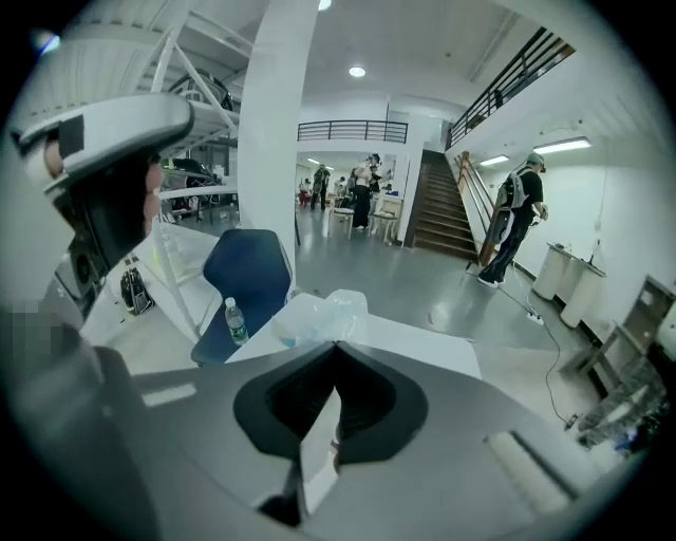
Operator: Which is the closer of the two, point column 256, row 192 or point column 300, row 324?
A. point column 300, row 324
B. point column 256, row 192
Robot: A. point column 300, row 324
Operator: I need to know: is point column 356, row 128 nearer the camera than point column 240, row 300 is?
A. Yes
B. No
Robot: B. No
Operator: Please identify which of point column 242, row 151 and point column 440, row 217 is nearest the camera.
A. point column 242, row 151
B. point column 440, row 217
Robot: A. point column 242, row 151
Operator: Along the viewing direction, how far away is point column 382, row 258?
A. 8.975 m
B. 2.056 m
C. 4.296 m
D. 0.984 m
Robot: B. 2.056 m
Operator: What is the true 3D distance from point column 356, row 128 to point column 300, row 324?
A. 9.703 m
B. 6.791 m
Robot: B. 6.791 m
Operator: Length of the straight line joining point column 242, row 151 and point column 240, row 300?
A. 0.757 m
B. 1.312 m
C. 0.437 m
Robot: A. 0.757 m
